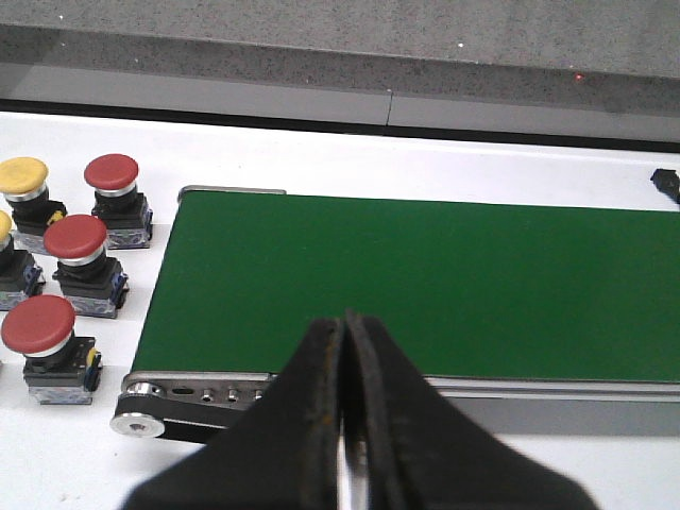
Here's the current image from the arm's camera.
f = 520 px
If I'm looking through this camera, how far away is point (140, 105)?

21.9 in

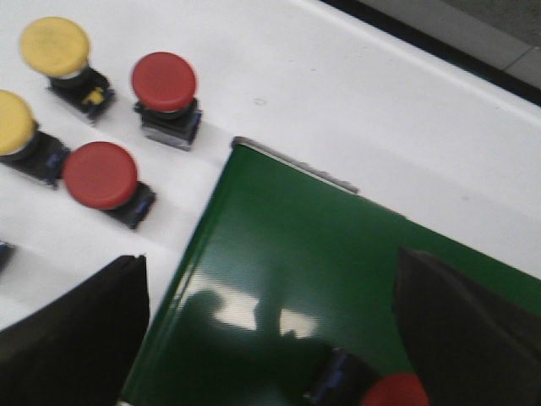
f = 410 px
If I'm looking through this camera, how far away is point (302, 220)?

9.4 in

